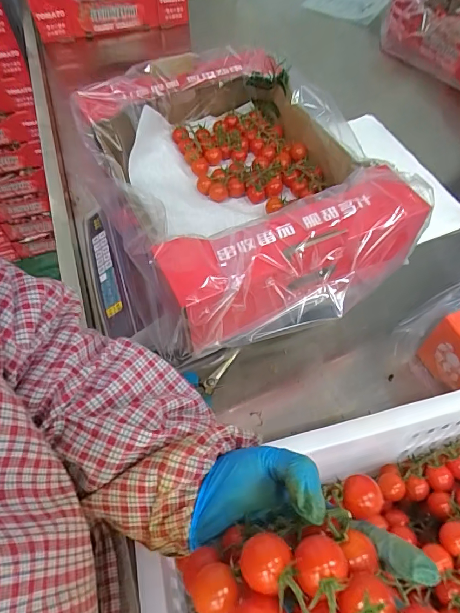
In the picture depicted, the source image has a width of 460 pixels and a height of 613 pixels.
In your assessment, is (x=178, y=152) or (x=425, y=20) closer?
(x=178, y=152)

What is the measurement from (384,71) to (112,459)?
1184 millimetres

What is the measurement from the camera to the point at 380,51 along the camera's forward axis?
1.070 metres

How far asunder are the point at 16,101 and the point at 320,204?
3.792ft

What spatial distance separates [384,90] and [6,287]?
1121 mm

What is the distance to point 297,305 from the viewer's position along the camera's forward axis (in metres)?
0.402

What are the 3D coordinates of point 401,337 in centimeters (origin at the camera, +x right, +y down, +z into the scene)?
(23.8, 4.3, 56.5)

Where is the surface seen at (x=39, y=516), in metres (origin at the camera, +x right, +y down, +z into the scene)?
(-0.094, 0.103, 0.200)

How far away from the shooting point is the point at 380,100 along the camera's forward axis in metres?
1.083

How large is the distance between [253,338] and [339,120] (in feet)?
2.124

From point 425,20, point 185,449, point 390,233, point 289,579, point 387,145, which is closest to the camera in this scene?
point 289,579

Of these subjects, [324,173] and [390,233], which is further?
[324,173]

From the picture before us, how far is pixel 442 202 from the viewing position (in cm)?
75.5

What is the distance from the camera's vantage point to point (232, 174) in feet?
1.898

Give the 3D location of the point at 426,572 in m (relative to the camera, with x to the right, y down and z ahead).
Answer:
(0.092, 0.125, 0.189)

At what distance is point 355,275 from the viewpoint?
420 millimetres

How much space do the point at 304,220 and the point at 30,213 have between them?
1382 millimetres

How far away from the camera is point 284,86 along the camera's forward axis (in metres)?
0.609

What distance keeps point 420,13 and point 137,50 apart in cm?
71.0

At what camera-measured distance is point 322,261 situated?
0.408 metres

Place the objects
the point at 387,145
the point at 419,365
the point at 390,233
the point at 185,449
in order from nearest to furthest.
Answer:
the point at 185,449
the point at 390,233
the point at 419,365
the point at 387,145

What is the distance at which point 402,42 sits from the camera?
1028 mm
